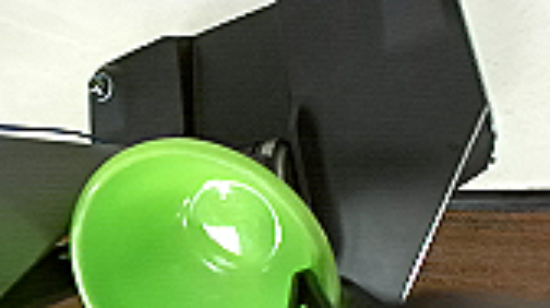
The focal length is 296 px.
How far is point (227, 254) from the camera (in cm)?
17.4
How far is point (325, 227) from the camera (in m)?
0.376
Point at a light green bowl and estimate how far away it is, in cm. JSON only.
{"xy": [197, 237], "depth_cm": 17.6}
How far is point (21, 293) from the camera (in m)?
0.146
